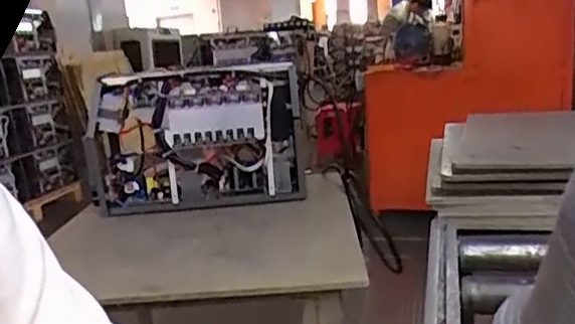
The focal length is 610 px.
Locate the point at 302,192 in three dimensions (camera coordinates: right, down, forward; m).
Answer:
(0.033, 0.069, 1.372)

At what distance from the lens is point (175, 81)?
52.71 inches

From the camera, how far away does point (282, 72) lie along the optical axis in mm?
1317

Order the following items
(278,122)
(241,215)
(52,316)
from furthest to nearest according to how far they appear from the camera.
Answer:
(278,122), (241,215), (52,316)

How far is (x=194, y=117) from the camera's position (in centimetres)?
136.7

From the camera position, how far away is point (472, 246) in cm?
96.1

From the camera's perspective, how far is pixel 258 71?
1316 mm

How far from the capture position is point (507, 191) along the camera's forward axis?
1.018m

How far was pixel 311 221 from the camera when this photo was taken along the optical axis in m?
1.140

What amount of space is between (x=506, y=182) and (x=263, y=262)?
1.389 feet

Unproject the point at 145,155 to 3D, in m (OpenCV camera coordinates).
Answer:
(-0.323, -0.015, 1.395)

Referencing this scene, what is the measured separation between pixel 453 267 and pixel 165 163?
29.45 inches

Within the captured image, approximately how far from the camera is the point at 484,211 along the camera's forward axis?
1.019 metres

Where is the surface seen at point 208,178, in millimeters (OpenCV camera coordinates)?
(-179, 38, 1392)

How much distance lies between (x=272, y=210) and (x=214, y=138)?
0.254 metres

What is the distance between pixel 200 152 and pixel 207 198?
11.0 centimetres

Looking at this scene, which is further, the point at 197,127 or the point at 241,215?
the point at 197,127

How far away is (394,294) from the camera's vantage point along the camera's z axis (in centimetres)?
198.1

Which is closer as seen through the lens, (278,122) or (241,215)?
(241,215)

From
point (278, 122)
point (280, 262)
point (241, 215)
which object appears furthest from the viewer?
point (278, 122)

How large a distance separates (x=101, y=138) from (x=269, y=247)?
1.792 feet

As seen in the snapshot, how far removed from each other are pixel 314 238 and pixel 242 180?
39.5cm

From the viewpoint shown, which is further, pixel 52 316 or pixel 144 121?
pixel 144 121
